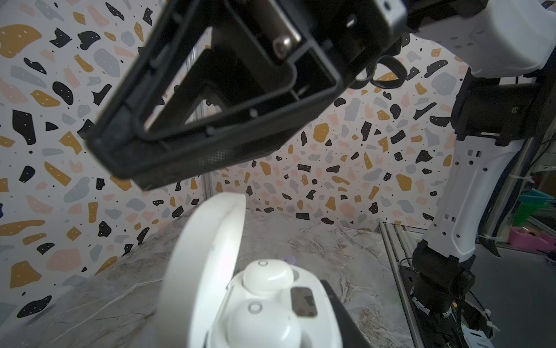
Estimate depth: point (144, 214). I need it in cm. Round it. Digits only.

63

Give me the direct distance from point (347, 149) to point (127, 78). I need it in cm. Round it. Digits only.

70

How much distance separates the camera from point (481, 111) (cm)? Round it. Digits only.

28

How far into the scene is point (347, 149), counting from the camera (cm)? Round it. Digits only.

69

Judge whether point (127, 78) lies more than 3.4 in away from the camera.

Nope.

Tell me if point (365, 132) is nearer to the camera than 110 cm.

Yep.

